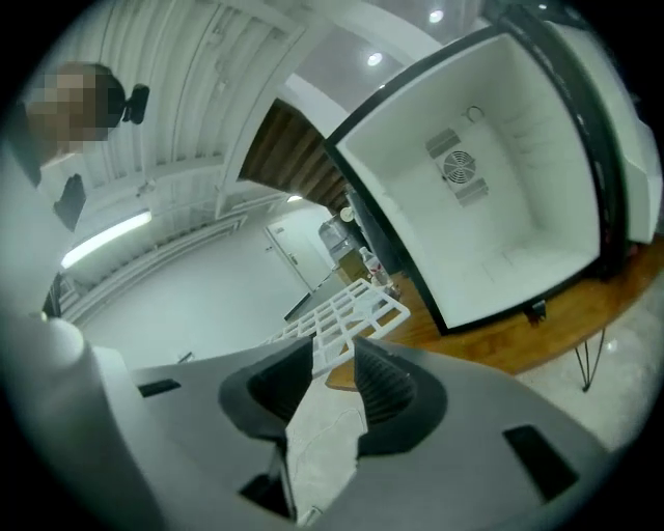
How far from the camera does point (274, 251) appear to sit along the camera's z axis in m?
3.593

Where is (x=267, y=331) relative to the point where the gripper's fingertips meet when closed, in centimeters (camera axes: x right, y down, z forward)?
(-124.2, 124.4, 270.3)

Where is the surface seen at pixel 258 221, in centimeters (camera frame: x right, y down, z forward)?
(-179.3, -107.6, 362.2)

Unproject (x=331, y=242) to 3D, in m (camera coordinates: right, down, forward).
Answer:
(0.002, -0.376, 2.580)

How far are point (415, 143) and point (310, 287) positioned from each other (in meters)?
3.717

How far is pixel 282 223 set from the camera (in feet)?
13.347

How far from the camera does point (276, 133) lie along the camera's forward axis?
1.701 meters

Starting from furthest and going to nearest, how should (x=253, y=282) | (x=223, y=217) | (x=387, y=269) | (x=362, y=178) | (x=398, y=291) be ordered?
1. (x=253, y=282)
2. (x=223, y=217)
3. (x=387, y=269)
4. (x=398, y=291)
5. (x=362, y=178)

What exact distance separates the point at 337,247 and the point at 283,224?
2208mm

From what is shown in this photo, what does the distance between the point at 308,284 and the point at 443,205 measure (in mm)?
3651

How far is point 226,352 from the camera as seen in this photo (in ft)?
7.237

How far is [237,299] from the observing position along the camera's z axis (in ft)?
8.797

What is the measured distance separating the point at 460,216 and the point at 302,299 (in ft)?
11.580

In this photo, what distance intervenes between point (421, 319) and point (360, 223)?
972 millimetres

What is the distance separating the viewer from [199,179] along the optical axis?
1691 mm

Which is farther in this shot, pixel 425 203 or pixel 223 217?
pixel 223 217

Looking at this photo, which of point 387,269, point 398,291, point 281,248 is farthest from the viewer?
point 281,248

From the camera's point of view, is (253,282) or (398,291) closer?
(398,291)

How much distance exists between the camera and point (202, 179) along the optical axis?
1.735 meters

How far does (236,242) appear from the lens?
306.7cm

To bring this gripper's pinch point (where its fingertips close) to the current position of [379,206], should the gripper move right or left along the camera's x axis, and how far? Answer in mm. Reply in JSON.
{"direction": "right", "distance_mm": 87}

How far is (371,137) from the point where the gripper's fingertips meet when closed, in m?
0.321

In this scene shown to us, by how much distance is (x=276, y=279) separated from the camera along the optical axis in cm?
337.3

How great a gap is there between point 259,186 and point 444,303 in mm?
3334

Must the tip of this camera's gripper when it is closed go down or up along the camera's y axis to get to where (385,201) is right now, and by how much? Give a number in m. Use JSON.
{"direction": "up", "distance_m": 0.160}

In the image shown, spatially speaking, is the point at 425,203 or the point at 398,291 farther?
the point at 398,291

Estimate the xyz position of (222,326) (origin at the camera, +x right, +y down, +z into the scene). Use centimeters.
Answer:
(-190.2, 107.5, 233.3)
